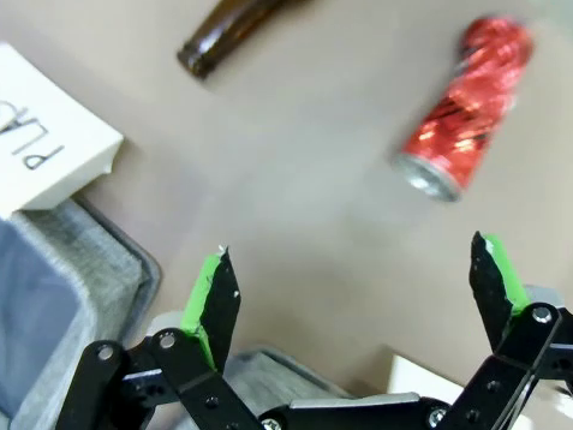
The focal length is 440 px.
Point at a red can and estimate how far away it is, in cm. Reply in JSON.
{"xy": [464, 107], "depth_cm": 26.9}
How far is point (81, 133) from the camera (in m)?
0.221
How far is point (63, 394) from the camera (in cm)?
14.9
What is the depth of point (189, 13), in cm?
27.9
